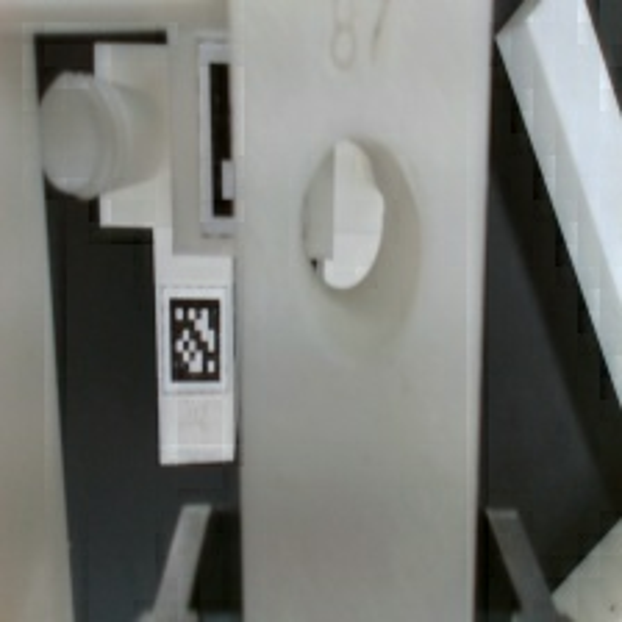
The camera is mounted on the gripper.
What's the distance to the spot at (551,503) from the camera position?
A. 0.342 m
B. 0.227 m
Answer: B
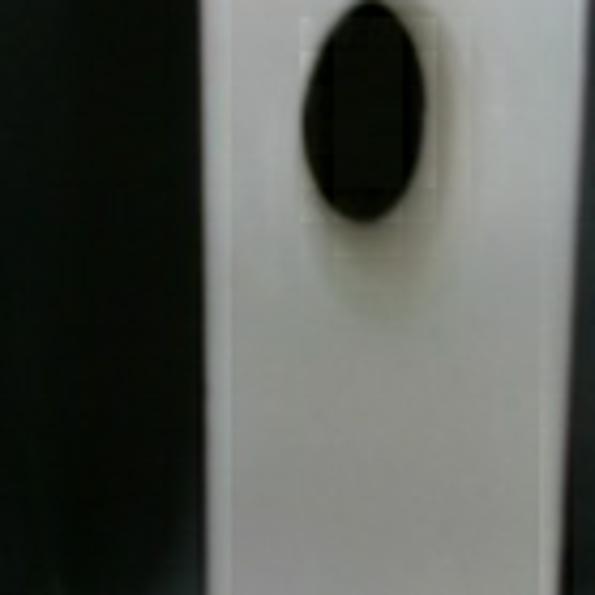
What's the distance to the spot at (160,220) from the camera position?
A. 0.174 m
B. 0.085 m
Answer: B
